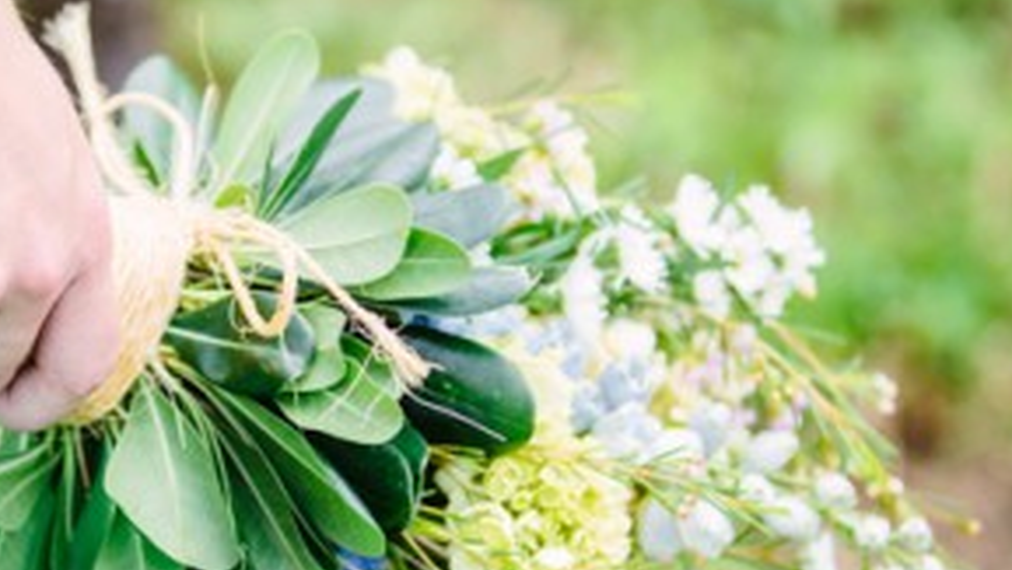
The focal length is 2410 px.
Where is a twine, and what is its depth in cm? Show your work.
Position in the image: (187, 236)
Edges: (47, 26), (407, 386)
Size in the image = √((407 - 47)² + (386 - 26)²) = 509 px
True size ≈ 13.1 cm
Distance from the camera = focal length × true size / size in the image = 2410 × 13.1 / 509 = 62.0 cm
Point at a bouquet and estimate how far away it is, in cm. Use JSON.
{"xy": [411, 515], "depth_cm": 62.3}
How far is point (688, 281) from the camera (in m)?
0.679
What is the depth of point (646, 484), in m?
0.636
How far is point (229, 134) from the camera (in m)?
0.672
